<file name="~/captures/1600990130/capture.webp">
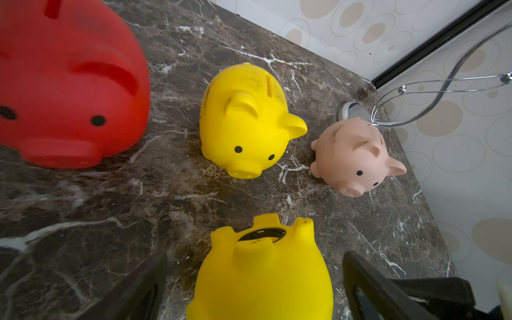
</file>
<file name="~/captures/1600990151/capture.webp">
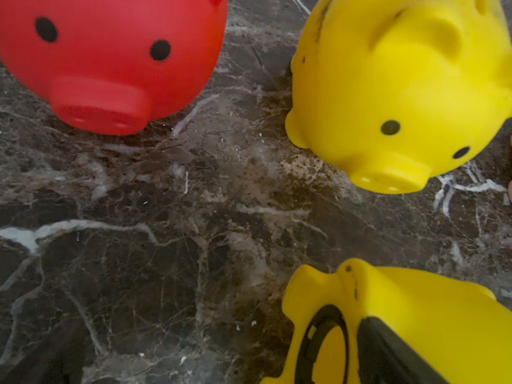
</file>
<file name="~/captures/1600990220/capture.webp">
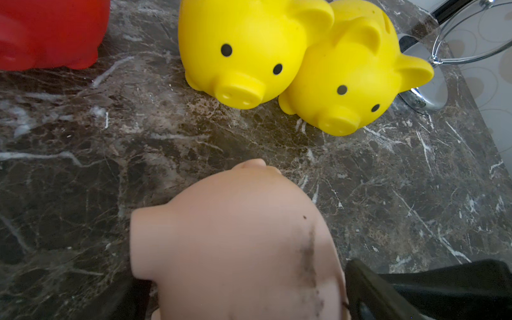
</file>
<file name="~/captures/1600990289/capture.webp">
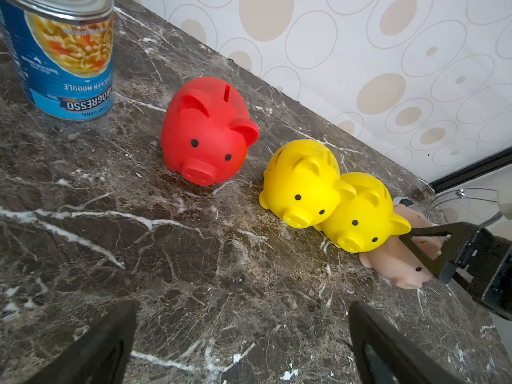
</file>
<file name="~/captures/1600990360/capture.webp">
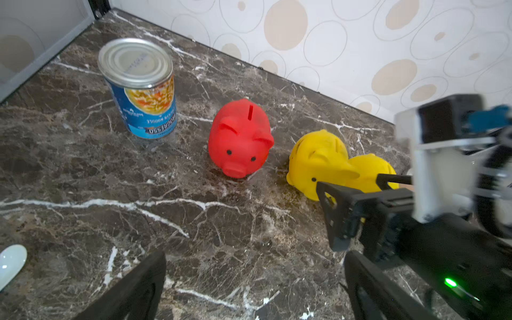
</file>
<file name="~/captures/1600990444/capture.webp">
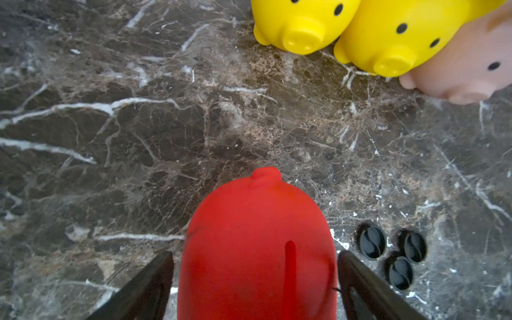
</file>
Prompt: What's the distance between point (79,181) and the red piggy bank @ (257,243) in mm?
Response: 166mm

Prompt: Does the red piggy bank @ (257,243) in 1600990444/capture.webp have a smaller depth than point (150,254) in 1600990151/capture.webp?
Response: yes

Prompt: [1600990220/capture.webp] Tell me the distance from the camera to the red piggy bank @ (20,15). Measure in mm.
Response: 90mm

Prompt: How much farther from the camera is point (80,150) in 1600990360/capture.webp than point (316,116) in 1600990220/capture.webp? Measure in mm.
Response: 75mm

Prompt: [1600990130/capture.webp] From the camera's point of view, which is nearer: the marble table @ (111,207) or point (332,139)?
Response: the marble table @ (111,207)

